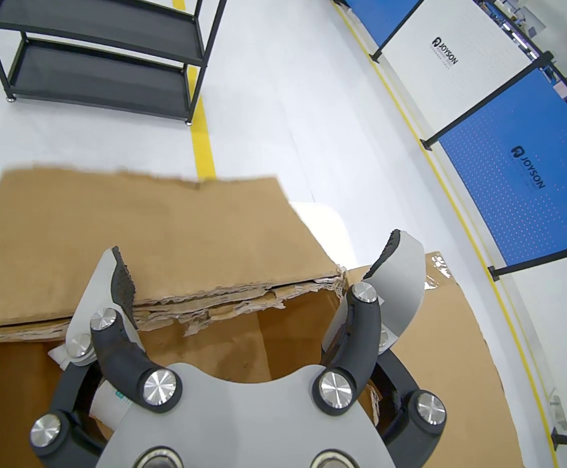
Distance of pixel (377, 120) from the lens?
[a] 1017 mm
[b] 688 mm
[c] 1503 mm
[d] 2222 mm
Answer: d
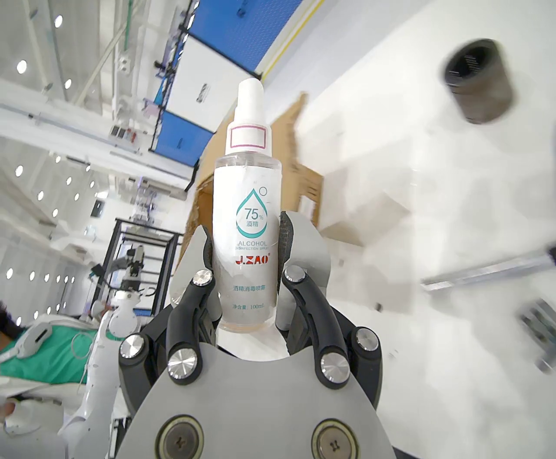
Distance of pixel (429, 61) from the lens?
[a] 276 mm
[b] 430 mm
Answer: a
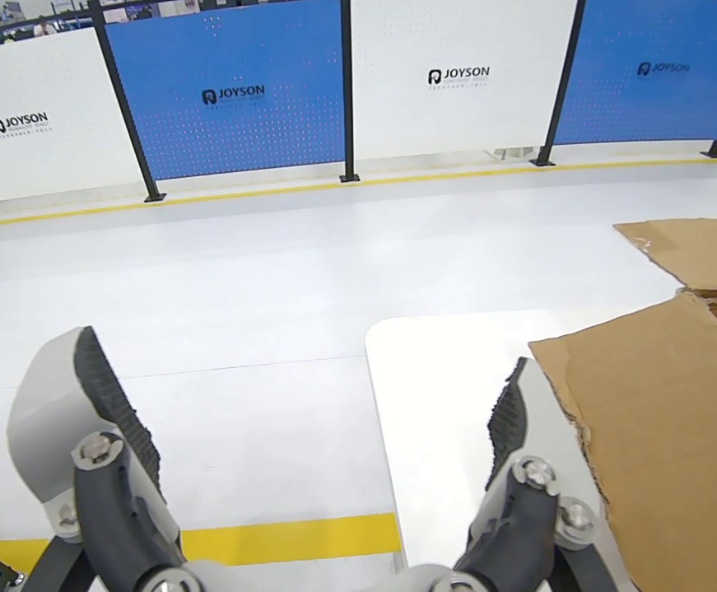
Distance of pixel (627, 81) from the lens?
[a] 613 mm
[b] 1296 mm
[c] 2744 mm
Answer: c
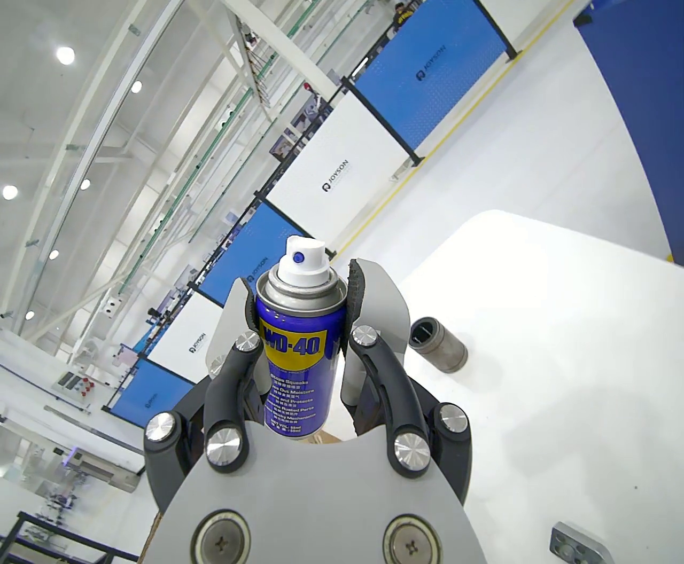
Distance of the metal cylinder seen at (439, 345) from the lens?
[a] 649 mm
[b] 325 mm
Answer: b
